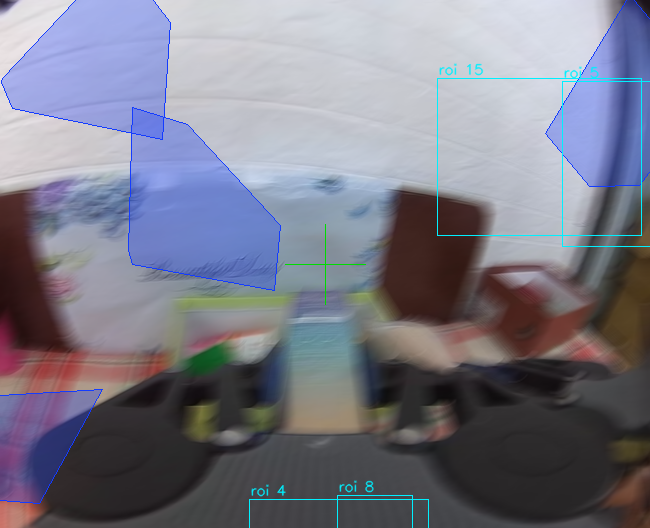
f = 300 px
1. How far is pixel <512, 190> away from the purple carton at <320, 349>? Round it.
54 centimetres.
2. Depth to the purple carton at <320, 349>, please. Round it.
13 centimetres.
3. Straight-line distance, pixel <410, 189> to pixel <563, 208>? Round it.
51 centimetres.
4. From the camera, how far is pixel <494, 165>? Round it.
44 centimetres.
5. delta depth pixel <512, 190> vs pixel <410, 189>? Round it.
8 centimetres.
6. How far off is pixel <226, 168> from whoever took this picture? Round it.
33 centimetres.
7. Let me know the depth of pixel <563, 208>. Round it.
56 centimetres.
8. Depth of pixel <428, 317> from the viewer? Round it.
53 centimetres.
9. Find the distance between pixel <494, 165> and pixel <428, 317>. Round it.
30 centimetres.
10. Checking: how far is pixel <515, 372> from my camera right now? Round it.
18 centimetres.
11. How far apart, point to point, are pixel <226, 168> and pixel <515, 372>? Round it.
35 centimetres.
